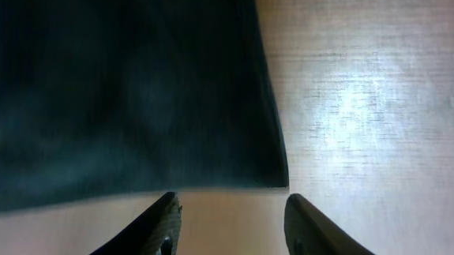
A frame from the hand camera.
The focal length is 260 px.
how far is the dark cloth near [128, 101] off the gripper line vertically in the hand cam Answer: Approximately 3.6 centimetres up.
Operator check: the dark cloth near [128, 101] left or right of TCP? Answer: Left for the dark cloth near [128, 101].
